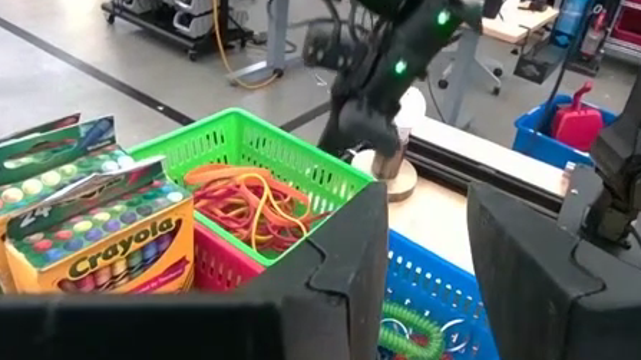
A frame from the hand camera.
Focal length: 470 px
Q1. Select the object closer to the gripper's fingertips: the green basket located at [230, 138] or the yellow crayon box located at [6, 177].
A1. the yellow crayon box

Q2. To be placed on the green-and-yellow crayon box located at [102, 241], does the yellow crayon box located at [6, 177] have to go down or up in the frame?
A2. down

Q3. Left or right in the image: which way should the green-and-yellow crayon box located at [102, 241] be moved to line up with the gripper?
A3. right

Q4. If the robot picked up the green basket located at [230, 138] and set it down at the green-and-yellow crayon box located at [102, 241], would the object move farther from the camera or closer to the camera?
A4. closer

